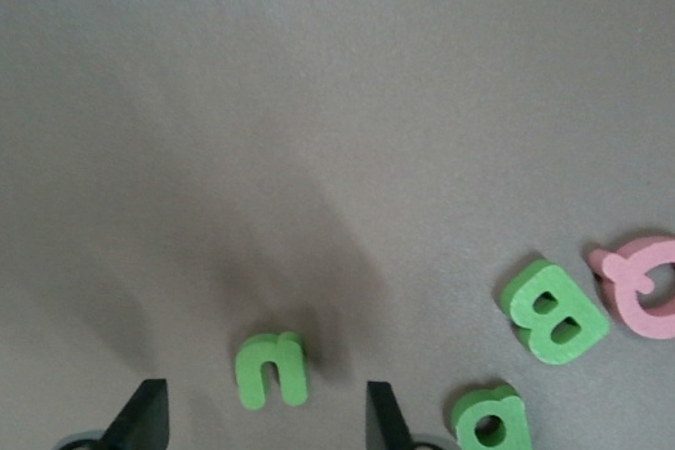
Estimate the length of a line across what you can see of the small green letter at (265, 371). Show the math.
Actual span ≈ 2.4 cm
Edges: (237, 374), (305, 367)
Span in pixels = √((305 − 237)² + (374 − 367)²) = 68 px
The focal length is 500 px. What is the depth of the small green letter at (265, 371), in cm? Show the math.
Distance = focal length × actual span / span in pixels = 500 × 2.4 / 68 = 17.6 cm
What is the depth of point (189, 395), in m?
0.178
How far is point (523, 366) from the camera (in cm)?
17.1
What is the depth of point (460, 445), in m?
0.170
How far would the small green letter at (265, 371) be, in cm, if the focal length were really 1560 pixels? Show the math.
Distance = focal length × actual span / span in pixels = 1560 × 2.4 / 68 = 55.1 cm
